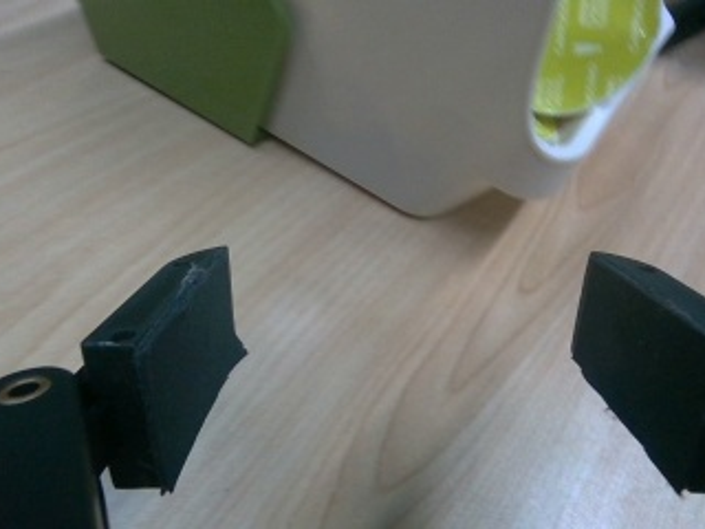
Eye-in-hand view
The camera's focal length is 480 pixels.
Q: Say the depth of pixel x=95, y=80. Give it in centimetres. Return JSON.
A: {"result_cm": 25.4}
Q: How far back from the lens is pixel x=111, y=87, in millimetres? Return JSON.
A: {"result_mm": 250}
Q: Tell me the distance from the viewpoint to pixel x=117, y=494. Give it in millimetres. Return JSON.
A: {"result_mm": 128}
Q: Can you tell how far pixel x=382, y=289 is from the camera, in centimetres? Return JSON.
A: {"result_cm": 17.8}
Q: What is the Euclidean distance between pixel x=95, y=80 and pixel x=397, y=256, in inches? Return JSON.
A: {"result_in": 7.6}
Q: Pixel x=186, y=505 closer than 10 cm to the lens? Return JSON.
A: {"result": false}
